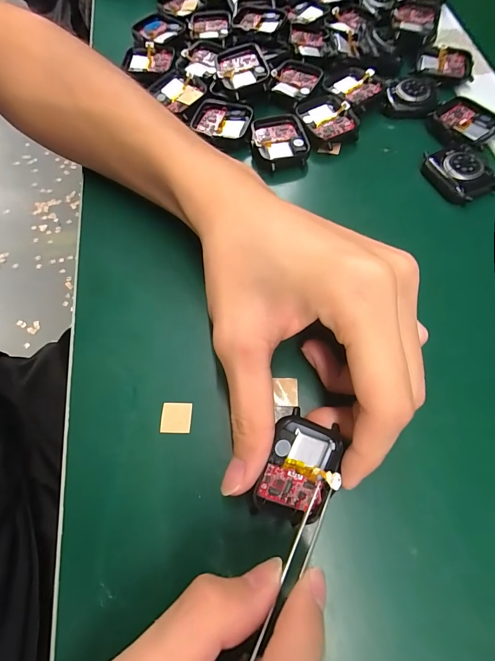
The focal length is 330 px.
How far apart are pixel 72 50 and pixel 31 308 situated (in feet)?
3.35

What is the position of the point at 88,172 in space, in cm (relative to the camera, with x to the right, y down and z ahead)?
(-11.4, -11.2, 23.7)

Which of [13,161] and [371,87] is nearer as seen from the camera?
[371,87]

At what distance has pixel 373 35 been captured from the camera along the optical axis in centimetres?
26.8

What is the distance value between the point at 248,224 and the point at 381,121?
0.617 feet

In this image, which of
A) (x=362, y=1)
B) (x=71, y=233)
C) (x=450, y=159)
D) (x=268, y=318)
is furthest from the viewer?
(x=71, y=233)

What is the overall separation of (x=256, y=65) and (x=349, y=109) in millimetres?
81

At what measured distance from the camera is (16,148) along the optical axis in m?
1.38

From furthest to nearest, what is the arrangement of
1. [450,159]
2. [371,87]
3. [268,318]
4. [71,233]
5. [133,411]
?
1. [71,233]
2. [371,87]
3. [450,159]
4. [133,411]
5. [268,318]

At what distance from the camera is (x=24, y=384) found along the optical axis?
1.092 ft

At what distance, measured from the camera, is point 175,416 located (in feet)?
0.56

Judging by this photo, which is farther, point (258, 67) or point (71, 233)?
point (71, 233)

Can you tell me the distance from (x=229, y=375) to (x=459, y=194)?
202 millimetres

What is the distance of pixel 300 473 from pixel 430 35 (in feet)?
1.18

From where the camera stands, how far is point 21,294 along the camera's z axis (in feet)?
3.52

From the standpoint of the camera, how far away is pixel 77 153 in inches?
8.90

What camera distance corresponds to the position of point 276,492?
146 mm

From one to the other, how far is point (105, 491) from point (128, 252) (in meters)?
0.14

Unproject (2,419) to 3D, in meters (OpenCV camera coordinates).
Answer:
(-0.229, 0.083, 0.305)

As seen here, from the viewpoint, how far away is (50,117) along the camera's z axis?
213 millimetres

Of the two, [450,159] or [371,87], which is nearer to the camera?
[450,159]

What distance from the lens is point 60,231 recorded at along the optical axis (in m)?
1.16

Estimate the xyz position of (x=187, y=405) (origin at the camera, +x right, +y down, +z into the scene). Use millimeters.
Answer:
(-32, 40, 174)
